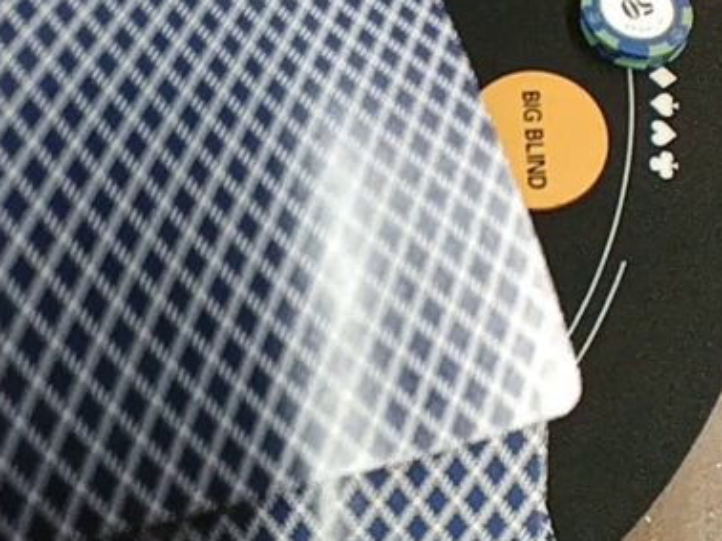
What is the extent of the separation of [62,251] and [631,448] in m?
0.17

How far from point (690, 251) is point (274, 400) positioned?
17.1cm

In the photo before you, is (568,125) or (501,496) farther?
(568,125)

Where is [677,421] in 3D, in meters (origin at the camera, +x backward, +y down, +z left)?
(-0.176, 0.045, -0.096)

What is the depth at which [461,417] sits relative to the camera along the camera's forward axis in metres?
0.06

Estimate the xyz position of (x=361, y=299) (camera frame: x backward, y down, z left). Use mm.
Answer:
(-62, 3, 0)

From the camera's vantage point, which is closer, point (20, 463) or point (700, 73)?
point (20, 463)

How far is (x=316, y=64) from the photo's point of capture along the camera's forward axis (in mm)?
67

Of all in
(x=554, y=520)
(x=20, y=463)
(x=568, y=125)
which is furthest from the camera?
(x=568, y=125)

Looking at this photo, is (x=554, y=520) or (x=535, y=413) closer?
(x=535, y=413)

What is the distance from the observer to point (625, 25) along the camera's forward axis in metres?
0.20

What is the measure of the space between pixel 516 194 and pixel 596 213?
5.48 inches

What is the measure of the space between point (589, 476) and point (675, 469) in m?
0.03

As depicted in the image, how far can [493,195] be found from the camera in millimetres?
68

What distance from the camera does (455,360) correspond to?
63 millimetres

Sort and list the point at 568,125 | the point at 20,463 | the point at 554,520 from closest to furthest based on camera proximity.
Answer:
the point at 20,463
the point at 554,520
the point at 568,125

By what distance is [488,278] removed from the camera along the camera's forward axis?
65 mm

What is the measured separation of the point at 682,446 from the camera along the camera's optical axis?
0.17m

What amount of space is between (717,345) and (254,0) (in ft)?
0.57

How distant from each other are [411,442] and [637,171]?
165 mm

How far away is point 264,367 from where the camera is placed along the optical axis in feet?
0.19

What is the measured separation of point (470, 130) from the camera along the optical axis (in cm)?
7.0

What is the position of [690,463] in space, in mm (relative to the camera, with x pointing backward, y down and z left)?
(-174, 58, -101)
